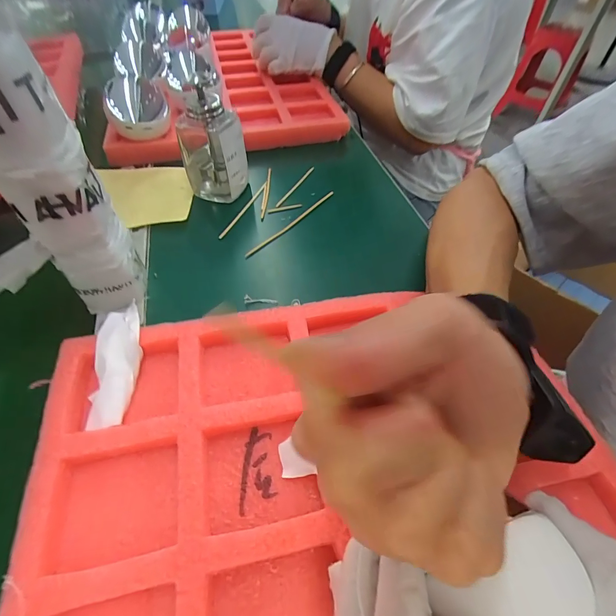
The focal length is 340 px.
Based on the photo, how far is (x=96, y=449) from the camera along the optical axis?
0.20 m

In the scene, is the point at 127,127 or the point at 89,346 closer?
the point at 89,346

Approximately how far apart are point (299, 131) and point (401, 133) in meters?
0.22

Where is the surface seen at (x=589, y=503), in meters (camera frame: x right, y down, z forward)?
(0.160, 0.111, 0.192)

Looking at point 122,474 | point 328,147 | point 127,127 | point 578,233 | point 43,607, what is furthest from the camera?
point 328,147

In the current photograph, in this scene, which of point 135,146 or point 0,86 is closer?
point 0,86

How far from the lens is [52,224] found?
0.23m

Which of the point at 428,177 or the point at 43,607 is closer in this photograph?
the point at 43,607

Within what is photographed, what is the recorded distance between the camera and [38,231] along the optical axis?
227mm

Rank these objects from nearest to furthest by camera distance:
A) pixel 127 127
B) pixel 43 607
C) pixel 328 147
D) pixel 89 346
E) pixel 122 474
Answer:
pixel 43 607 < pixel 122 474 < pixel 89 346 < pixel 127 127 < pixel 328 147

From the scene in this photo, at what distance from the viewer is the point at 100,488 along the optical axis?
0.19 metres

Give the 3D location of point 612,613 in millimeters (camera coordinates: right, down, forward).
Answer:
(104, 105, 116)

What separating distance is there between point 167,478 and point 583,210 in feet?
1.12

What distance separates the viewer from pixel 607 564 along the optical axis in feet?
0.42

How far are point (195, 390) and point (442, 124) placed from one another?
0.56 m

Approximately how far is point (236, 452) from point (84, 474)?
0.09m

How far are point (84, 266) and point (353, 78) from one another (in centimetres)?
52.6

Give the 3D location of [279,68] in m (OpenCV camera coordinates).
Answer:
(-0.048, -0.400, 0.564)

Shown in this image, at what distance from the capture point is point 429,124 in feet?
1.75

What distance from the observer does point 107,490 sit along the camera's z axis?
192mm

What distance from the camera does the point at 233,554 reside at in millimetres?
169

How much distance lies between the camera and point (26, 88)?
0.577ft

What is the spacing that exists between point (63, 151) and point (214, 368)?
0.16m
